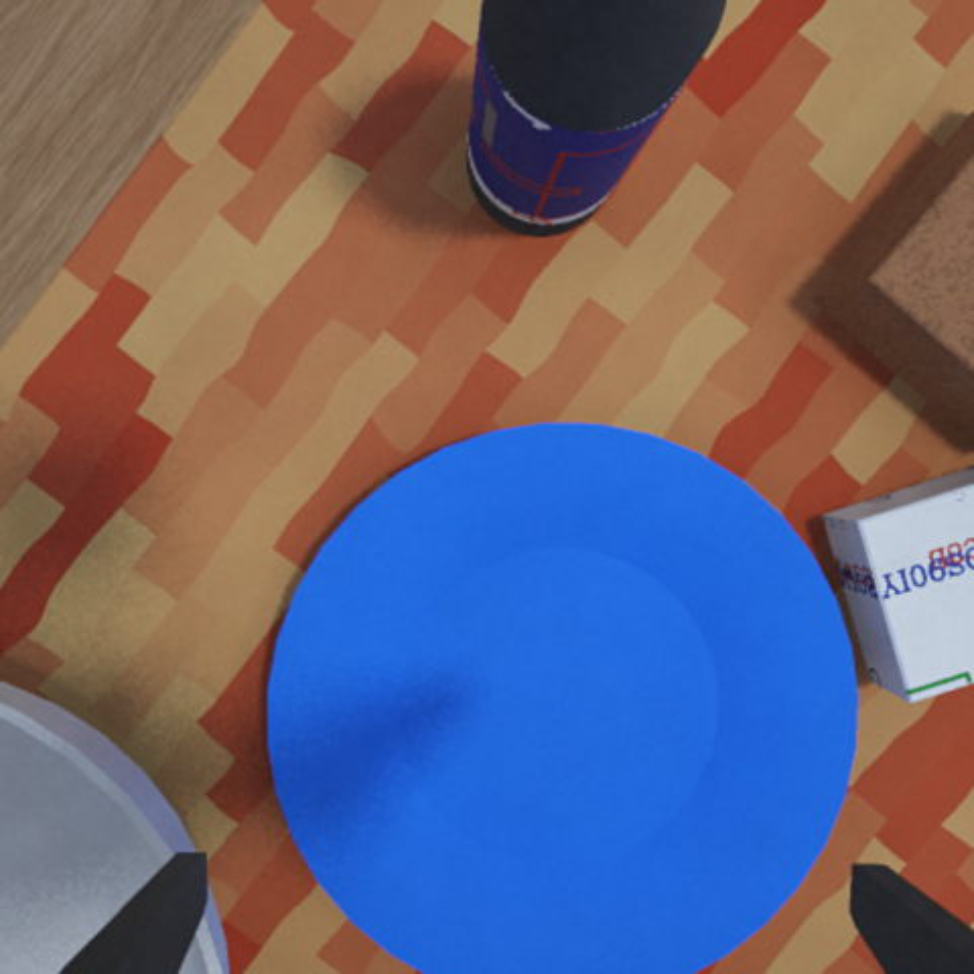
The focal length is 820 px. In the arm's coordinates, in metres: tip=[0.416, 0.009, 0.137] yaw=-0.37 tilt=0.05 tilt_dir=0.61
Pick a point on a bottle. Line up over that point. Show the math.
Bottle: at (573, 100)
Where the gripper would land: (476, 633)
Gap right in the image ≈ 0.011 m
Gap up in the image ≈ 0.122 m
Image right, in the arm's axes = (cos(yaw), sin(yaw)) = (cos(-0.37), sin(-0.37)) = (0.932, -0.362)
Image up, in the arm's axes = (-sin(yaw), cos(yaw)) = (0.362, 0.932)
Move = gap right × image right + gap up × image up = 0.011 × (0.932, -0.362) + 0.122 × (0.362, 0.932) = (0.054, 0.110) m
Goal = tip + move = (0.416, 0.009) + (0.054, 0.110) = (0.470, 0.119) m
Length of the move = √(0.054² + 0.110²) = 0.123 m
Lined up before moving (within 0.02 m)? 0.123 ≥ 0.02, so no
